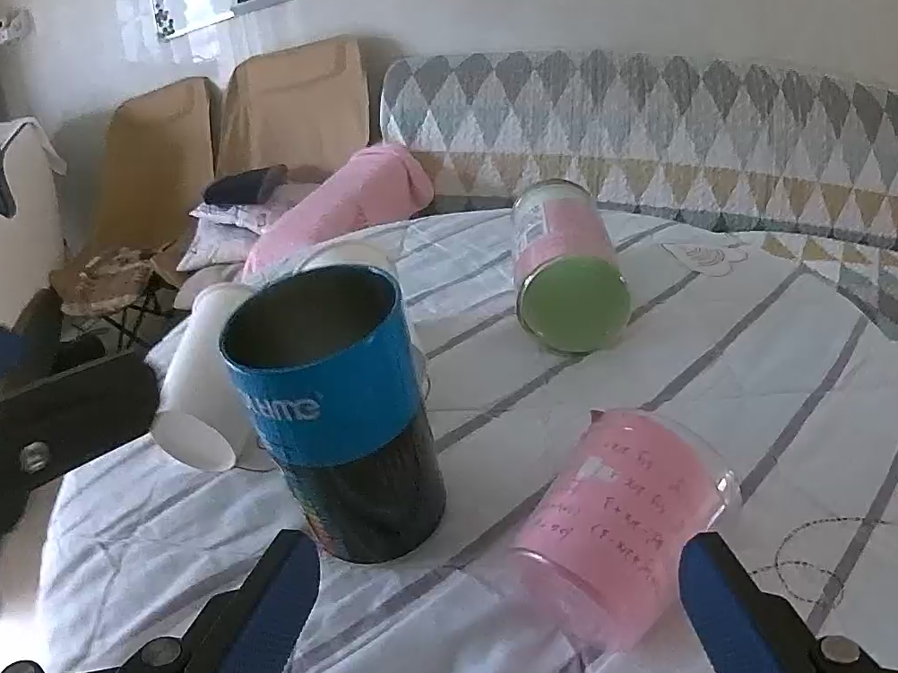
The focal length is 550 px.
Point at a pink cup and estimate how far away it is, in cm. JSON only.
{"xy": [598, 548], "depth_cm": 16.1}
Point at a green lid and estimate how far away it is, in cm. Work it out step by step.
Location: (574, 302)
Endpoints: (518, 305), (630, 305)
Apparent size = 630 - 518 = 112 px
True size ~ 6.3 cm
Distance = focal length * true size / apparent size = 550 * 6.3 / 112 = 30.9 cm
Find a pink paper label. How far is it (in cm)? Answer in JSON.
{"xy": [553, 228], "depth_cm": 31.4}
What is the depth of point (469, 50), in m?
1.279
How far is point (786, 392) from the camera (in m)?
0.279
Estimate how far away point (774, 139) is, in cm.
111.3
